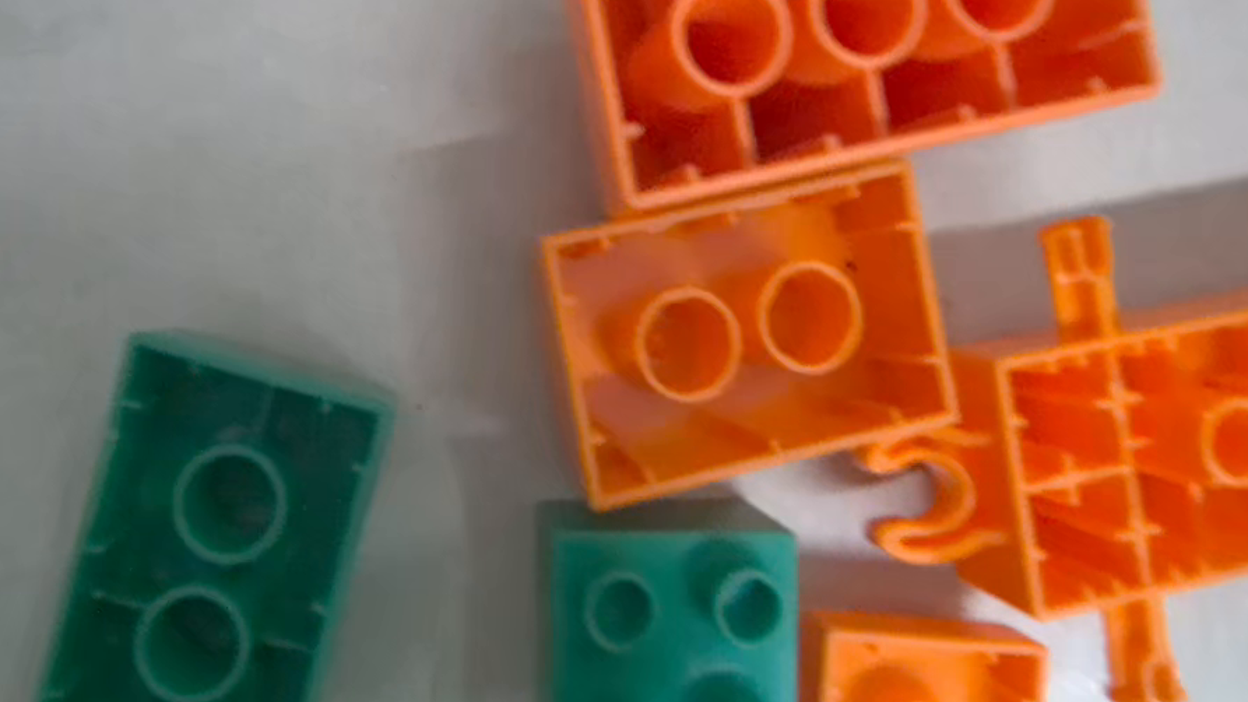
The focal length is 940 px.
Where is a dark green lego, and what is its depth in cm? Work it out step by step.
Pixel: (227, 509)
Edges: (63, 614), (316, 682)
Size in pixels = √((316 − 63)² + (682 − 614)²) = 262 px
Physical size ≈ 3.1 cm
Depth = focal length × physical size ÷ size in pixels = 940 × 3.1 ÷ 262 = 11.1 cm
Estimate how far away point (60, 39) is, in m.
0.131
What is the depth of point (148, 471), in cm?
11.3
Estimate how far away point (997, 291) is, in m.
0.143
